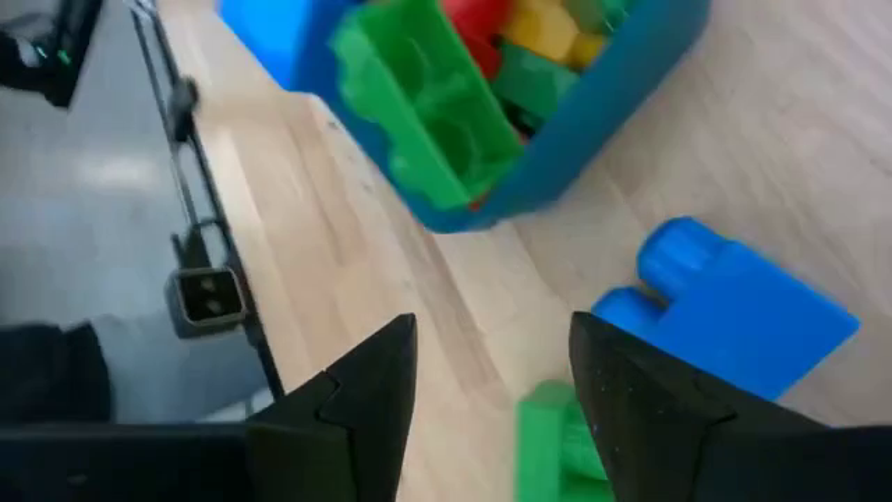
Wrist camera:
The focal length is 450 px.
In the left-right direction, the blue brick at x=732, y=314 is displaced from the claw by 7.5 centimetres right.
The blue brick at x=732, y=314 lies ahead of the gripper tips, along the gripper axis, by 2.3 centimetres.
